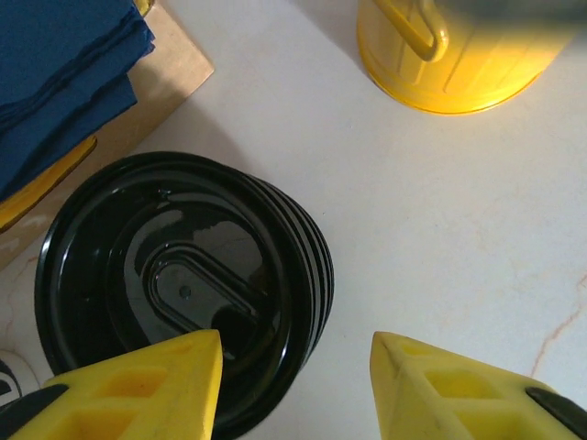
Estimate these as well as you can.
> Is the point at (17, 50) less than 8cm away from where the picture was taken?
No.
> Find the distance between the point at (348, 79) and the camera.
18.0cm.
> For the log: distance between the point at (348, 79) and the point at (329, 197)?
6.0cm.
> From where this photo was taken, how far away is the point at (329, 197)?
17.8cm.
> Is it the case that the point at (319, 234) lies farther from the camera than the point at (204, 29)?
No.
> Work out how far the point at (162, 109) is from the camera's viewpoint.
18.8cm.
